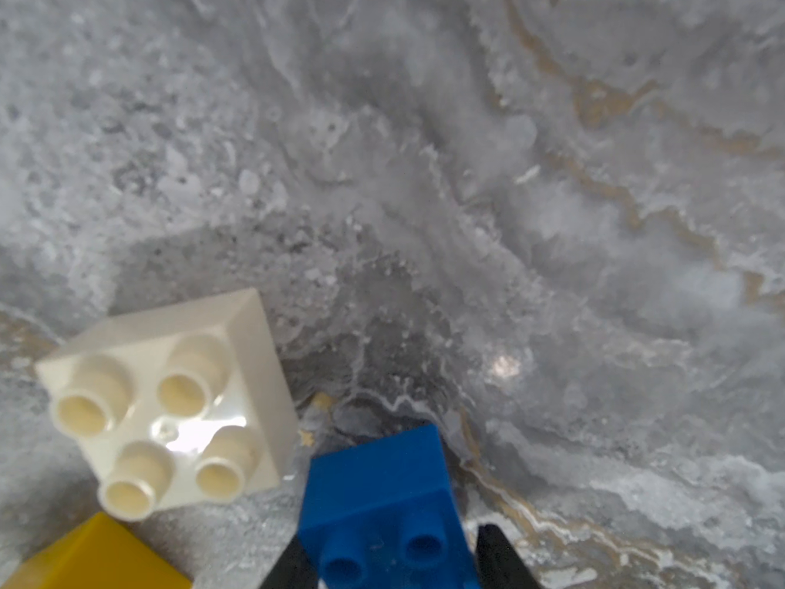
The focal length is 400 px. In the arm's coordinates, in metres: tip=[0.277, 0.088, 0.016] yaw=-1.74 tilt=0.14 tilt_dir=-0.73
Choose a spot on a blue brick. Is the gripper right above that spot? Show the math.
Blue brick: pixel (381, 536)
Where the gripper would land: (404, 550)
Error right in the picture ≈ -0.006 m
Error up in the picture ≈ 0.015 m
Picture right, in the arm's axes = (cos(yaw), sin(yaw)) = (cos(-1.74), sin(-1.74)) = (-0.168, -0.986)
Picture up, in the arm's axes = (-sin(yaw), cos(yaw)) = (0.986, -0.168)
Move = error right × picture right + error up × picture up = -0.006 × (-0.168, -0.986) + 0.015 × (0.986, -0.168) = (0.016, 0.003) m
Goal = tip + move = (0.277, 0.088) + (0.016, 0.003) = (0.293, 0.091) m
Distance to move = √(0.016² + 0.003²) = 0.016 m
Lined up (within 0.02 m)? 0.016 < 0.02, so yes
